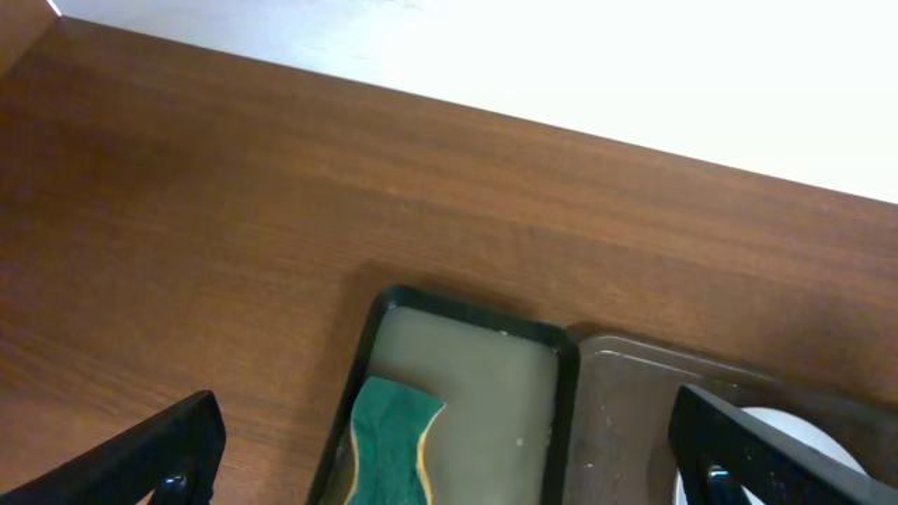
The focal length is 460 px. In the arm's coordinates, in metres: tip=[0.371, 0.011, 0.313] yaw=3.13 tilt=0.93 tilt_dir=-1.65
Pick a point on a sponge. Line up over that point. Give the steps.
Sponge: at (386, 442)
Spot straight below the gripper: (412, 466)
Offset right in the image ≈ -0.021 m
Offset up in the image ≈ 0.018 m
Image right, in the arm's axes = (cos(yaw), sin(yaw)) = (cos(3.13), sin(3.13)) = (-1.000, 0.012)
Image up, in the arm's axes = (-sin(yaw), cos(yaw)) = (-0.012, -1.000)
Move = offset right × image right + offset up × image up = -0.021 × (-1.000, 0.012) + 0.018 × (-0.012, -1.000) = (0.021, -0.018) m
New position = tip + move = (0.371, 0.011) + (0.021, -0.018) = (0.392, -0.007) m
Distance to move = √(0.021² + (-0.018)²) = 0.028 m
Lined up before the move (within 0.02 m)? 0.028 ≥ 0.02, so no
